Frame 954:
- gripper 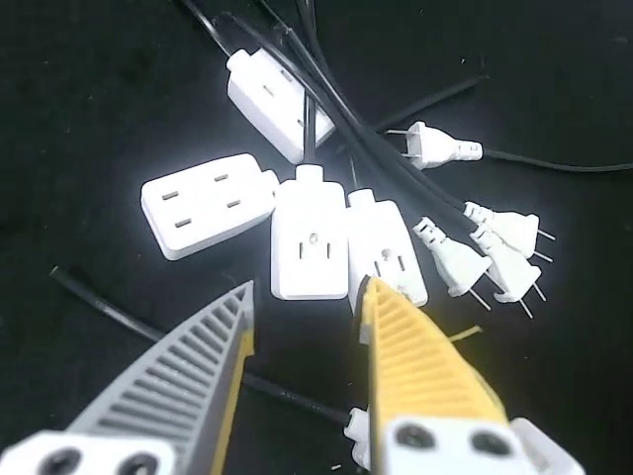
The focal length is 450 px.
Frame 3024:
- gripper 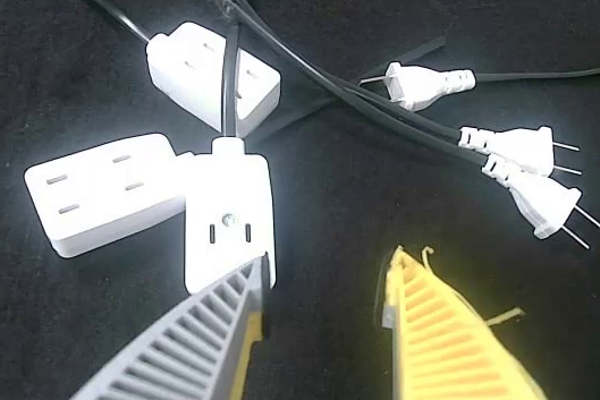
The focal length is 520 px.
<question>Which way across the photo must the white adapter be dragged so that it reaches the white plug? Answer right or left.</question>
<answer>Right.</answer>
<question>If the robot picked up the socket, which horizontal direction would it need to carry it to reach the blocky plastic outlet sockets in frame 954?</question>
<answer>Left.</answer>
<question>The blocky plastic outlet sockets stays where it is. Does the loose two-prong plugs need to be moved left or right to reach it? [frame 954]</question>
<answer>Left.</answer>
